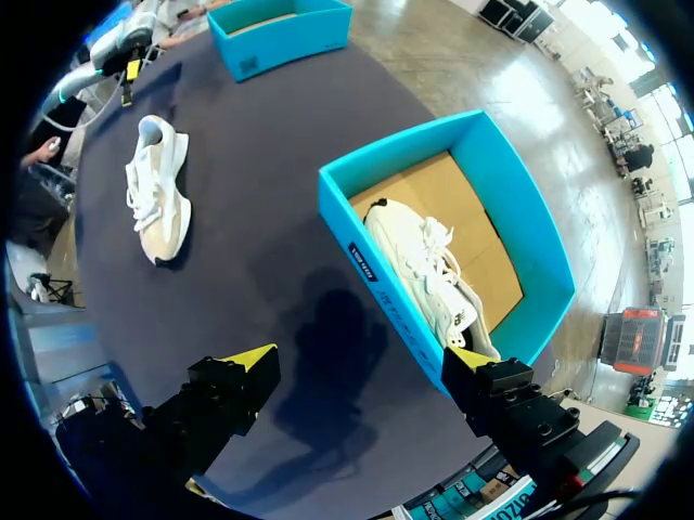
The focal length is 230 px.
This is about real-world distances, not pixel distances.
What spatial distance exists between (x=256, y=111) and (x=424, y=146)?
1.109 feet

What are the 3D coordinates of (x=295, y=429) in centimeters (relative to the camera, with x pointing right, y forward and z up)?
(-11.9, 31.7, -29.0)

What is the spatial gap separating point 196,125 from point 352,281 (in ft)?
1.550

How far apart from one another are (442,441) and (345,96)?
76.0 centimetres

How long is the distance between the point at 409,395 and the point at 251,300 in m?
0.316

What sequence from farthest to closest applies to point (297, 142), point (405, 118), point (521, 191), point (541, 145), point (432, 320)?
point (541, 145), point (405, 118), point (297, 142), point (521, 191), point (432, 320)

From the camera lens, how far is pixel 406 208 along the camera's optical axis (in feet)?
1.033

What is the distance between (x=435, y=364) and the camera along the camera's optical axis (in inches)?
10.11

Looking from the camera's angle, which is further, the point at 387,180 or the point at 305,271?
the point at 387,180

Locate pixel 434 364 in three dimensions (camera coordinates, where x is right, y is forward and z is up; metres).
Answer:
(0.092, 0.264, -0.126)

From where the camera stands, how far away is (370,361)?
0.350 m

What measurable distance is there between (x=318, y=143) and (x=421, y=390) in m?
0.483

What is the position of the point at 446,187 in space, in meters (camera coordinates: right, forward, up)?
(0.157, 0.391, 0.147)

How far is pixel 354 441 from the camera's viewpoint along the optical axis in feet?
1.092

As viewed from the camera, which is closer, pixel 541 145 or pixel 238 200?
pixel 238 200

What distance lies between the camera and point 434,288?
0.875 ft

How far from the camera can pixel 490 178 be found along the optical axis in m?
0.349

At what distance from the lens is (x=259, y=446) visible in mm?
299

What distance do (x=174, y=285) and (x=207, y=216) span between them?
13.8cm

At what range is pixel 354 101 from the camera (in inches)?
15.07

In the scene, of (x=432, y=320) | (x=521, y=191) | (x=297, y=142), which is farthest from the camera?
(x=297, y=142)

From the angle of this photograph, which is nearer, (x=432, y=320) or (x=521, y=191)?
(x=432, y=320)

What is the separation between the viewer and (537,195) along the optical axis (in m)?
0.279
